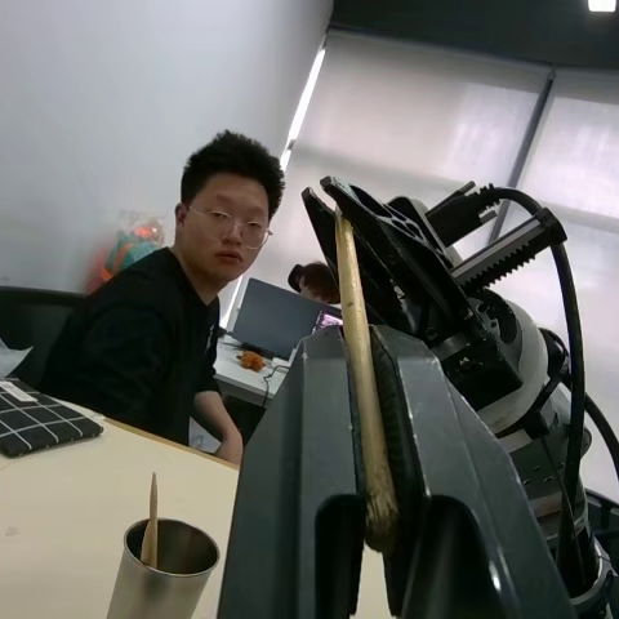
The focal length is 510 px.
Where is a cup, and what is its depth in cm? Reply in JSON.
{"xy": [167, 592], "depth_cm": 30.7}
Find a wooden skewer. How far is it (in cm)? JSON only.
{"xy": [347, 257], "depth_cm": 11.2}
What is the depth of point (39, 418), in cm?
63.4
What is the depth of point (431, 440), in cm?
6.4
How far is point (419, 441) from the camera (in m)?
0.064
